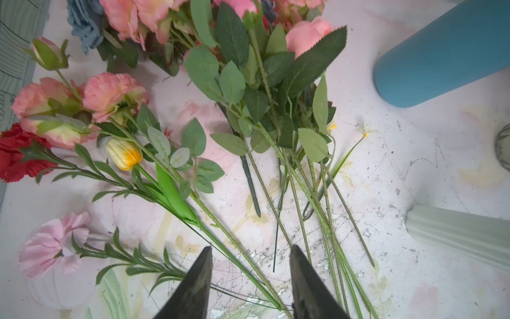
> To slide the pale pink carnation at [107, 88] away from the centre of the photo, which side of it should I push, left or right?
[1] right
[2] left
[1] right
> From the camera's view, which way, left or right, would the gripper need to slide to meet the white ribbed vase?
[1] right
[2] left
[1] right
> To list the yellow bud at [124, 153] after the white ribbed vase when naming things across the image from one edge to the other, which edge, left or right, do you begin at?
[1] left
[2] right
[2] right
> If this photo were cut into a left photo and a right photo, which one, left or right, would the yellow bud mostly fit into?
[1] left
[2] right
[1] left
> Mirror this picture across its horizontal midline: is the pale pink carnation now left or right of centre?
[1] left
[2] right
[1] left
